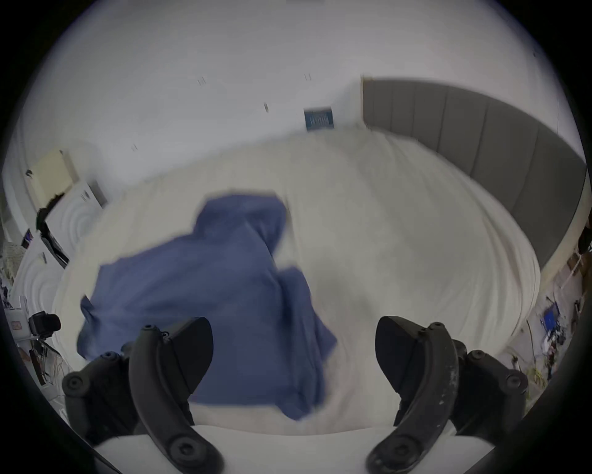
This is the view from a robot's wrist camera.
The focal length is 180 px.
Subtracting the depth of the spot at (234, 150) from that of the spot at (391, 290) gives -60.1 centimeters.
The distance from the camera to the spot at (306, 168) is 49.3 centimeters.
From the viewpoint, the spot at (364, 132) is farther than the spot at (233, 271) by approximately 42.8 centimeters.
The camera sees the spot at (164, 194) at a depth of 57.5 centimeters.
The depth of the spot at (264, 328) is 20.3 centimeters.
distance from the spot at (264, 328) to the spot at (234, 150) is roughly 89.9 centimeters
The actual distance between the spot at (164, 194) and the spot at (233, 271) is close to 57.8 centimeters.
